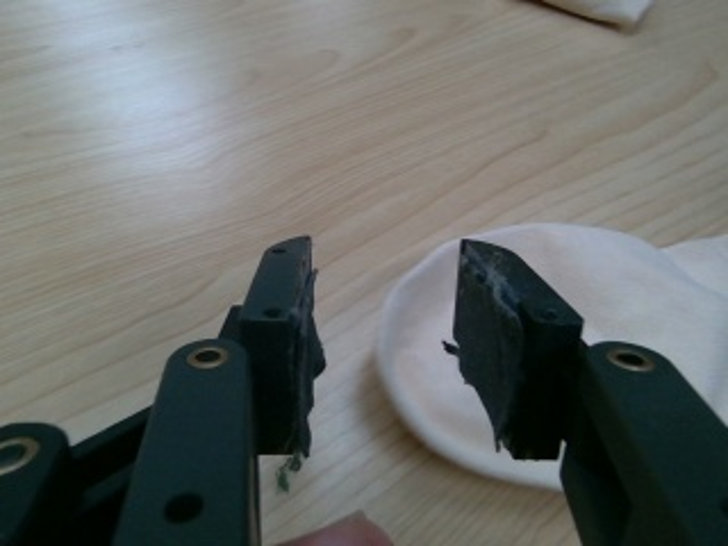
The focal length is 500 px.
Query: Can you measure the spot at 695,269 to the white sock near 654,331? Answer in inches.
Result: approximately 1.7 inches
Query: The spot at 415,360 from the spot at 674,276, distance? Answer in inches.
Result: approximately 3.5 inches
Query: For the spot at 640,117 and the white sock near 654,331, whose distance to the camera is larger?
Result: the spot at 640,117
